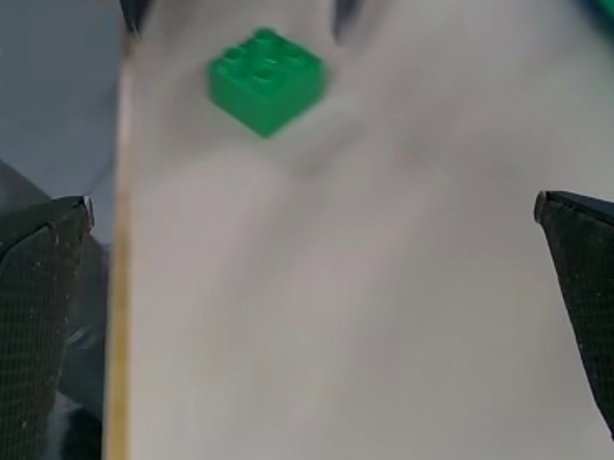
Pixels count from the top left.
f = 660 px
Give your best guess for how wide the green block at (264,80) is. The green block at (264,80): about 3.7 centimetres.
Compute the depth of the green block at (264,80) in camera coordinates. Around 23.0 centimetres.
